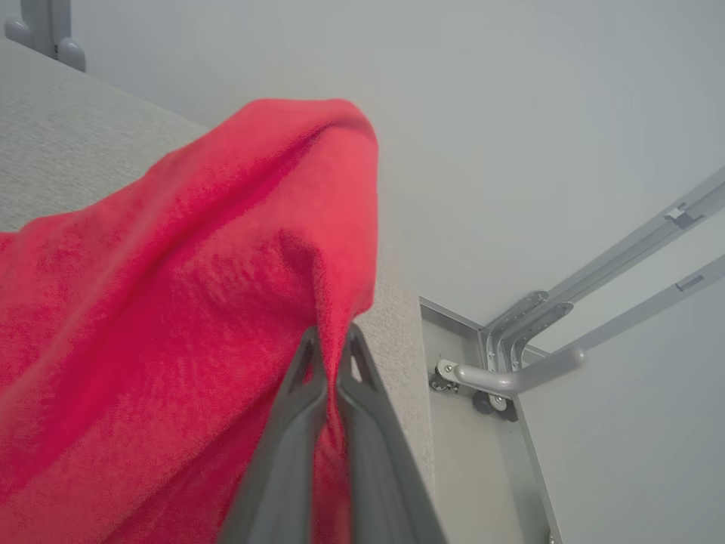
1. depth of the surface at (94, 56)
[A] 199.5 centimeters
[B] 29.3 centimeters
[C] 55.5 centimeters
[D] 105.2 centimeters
C
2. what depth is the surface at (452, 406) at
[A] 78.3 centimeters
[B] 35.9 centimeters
A
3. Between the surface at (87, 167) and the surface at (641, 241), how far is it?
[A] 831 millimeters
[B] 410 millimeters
A
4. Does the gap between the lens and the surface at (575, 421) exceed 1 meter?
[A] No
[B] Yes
A
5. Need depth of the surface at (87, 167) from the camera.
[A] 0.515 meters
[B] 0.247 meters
B
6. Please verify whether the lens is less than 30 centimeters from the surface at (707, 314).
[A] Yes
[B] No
B
